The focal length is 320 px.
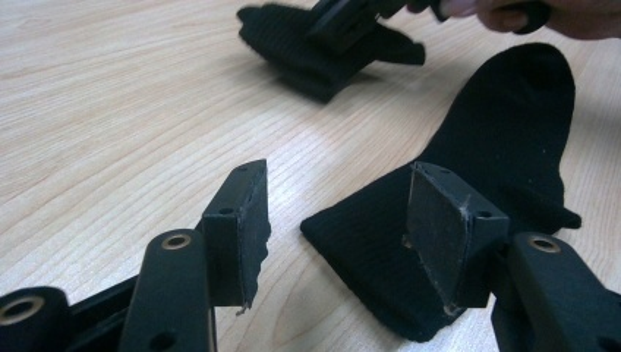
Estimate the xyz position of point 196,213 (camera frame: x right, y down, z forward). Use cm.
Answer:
(-5.4, 1.8, 15.2)

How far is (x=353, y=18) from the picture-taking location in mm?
185

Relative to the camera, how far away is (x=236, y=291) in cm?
7.6

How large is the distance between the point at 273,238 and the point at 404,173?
0.086 metres

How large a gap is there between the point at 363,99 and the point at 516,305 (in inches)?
7.30

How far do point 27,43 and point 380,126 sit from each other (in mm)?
250

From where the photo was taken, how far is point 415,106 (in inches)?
9.18

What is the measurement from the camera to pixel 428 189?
0.093 meters

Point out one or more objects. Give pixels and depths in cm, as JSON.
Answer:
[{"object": "folded sock", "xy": [308, 50], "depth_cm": 20.4}]

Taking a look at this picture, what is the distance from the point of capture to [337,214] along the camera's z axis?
0.515 ft

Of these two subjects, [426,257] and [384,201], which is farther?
[384,201]

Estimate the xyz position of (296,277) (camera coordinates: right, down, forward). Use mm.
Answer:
(-6, 44, 139)

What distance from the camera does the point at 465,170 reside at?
0.191 m

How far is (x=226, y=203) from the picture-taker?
0.078 m

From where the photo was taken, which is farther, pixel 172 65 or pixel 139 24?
pixel 139 24

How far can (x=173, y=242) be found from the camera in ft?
0.234

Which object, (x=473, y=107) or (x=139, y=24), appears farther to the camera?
(x=139, y=24)

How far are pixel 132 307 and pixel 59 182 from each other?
0.137m
